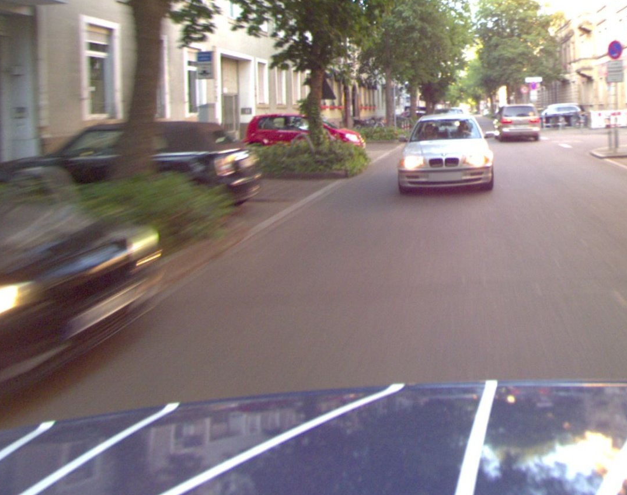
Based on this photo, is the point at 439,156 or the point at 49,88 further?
the point at 49,88

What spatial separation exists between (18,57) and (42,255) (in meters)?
11.3

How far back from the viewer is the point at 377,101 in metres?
55.0

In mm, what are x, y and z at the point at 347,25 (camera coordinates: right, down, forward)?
(720, -5408, 12984)

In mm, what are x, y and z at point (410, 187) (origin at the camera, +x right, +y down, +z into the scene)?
(1599, -936, 9096)

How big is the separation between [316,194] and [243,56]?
47.6 feet

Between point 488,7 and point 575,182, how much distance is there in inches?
1482

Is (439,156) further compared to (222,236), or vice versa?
(439,156)

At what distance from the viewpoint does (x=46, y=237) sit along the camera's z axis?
4.63m

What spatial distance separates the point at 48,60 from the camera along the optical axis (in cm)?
1409

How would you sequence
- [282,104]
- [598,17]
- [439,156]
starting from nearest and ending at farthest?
[439,156]
[282,104]
[598,17]

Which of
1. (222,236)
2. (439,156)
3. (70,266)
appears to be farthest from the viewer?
(439,156)

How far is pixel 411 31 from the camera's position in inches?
907

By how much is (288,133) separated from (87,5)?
19.0ft

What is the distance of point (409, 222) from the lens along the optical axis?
785 centimetres

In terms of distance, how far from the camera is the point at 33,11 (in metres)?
13.4

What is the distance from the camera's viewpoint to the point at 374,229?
300 inches

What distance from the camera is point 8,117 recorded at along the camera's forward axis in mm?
13977

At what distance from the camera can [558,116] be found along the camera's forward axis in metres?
29.6

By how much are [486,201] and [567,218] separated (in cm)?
196

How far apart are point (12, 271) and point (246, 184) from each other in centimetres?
512

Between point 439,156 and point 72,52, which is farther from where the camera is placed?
point 72,52

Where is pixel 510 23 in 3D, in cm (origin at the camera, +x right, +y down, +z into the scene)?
(1756, -2015, 4442)
